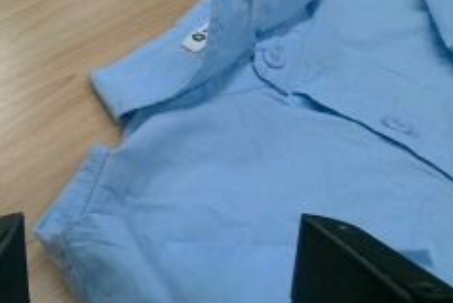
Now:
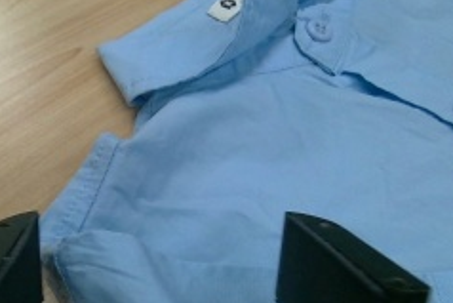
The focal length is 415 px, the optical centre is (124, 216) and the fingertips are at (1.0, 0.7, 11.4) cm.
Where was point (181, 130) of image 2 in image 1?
[160, 141]
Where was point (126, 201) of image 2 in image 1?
[116, 197]
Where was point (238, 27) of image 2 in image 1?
[205, 57]
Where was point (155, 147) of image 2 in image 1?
[138, 154]
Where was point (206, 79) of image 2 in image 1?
[180, 99]
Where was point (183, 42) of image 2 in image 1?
[161, 69]
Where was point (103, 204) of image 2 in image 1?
[97, 200]
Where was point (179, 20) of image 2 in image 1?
[158, 50]
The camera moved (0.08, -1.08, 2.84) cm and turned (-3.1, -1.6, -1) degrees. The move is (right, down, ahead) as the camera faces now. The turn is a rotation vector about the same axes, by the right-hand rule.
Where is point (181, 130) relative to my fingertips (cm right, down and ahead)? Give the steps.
In image 1: (160, 141)
Lens distortion: small
Corrected for the turn = (160, 141) rotated by (3.1, 1.6, 1) degrees = (174, 118)
Shift in y = 118 - 130 = -12 px
Pixels from centre = 118 - 216 = -98 px
Depth = (focal length * move down - pixels from centre * move ahead) / shift = (415 * (-1.08) - (-98) * 2.84) / (-12) = (-448.2 - (-278.32)) / (-12) = -169.88 / (-12) = 14.2 cm
Right of the camera = (x - centre x) * depth / focal length = (181 - 124) * 14.2 / 415 = 2.0 cm
Down from the camera = (y - centre y) * depth / focal length = (130 - 216) * 14.2 / 415 = -2.9 cm
Offset = (right, down, depth) - fingertips = (2.0, -2.9, 14.2) - (1.0, 0.7, 11.4) = (1.0, -3.6, 2.8) cm
Between the fingers? no
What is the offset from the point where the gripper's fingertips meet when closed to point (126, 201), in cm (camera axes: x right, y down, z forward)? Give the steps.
In image 1: (116, 197)
Lens distortion: small
Corrected for the turn = (116, 197) rotated by (3.1, 1.6, 1) degrees = (128, 174)
Shift in y = 174 - 201 = -27 px
Pixels from centre = 174 - 216 = -42 px
Depth = (focal length * move down - pixels from centre * move ahead) / shift = (415 * (-1.08) - (-42) * 2.84) / (-27) = (-448.2 - (-119.28)) / (-27) = -328.92 / (-27) = 12.2 cm
Right of the camera = (x - centre x) * depth / focal length = (126 - 124) * 12.2 / 415 = 0.1 cm
Down from the camera = (y - centre y) * depth / focal length = (201 - 216) * 12.2 / 415 = -0.4 cm
Offset = (right, down, depth) - fingertips = (0.1, -0.4, 12.2) - (1.0, 0.7, 11.4) = (-0.9, -1.1, 0.8) cm
Between the fingers? maybe
